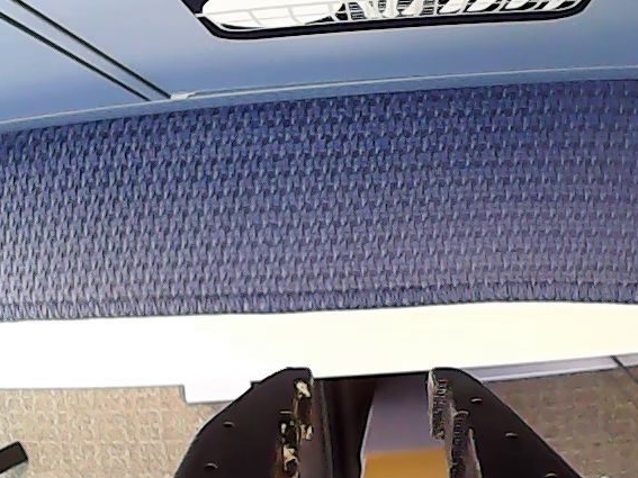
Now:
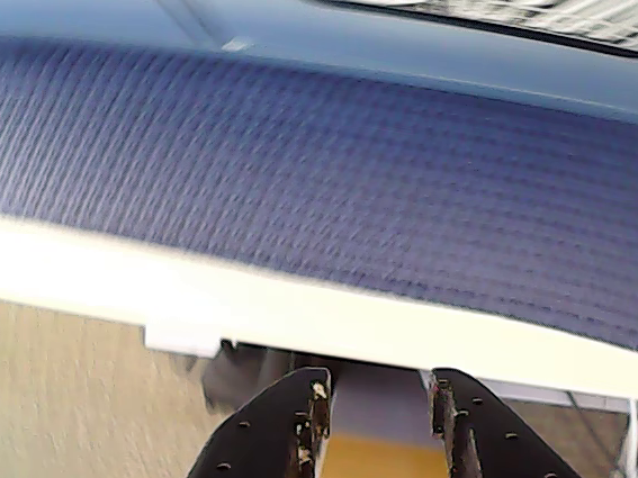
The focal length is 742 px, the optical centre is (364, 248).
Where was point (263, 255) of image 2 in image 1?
[256, 293]
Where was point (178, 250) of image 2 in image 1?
[172, 306]
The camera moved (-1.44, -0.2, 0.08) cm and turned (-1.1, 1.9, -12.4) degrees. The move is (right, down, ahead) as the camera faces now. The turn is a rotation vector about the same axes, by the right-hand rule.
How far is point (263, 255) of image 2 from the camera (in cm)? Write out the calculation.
In image 1: (256, 293)
Lens distortion: small
With the camera's turn undone = (256, 293) rotated by (1.1, -1.9, 12.4) degrees = (225, 252)
Shift in x = 225 - 263 = -38 px
Pixels from centre = 225 - 364 = -139 px
Depth = (focal length × move right - pixels from centre × move ahead) / shift = (742 × (-1.44) - (-139) × 0.08) / (-38) = (-1068.48 - (-11.12)) / (-38) = -1057.36 / (-38) = 27.8 cm
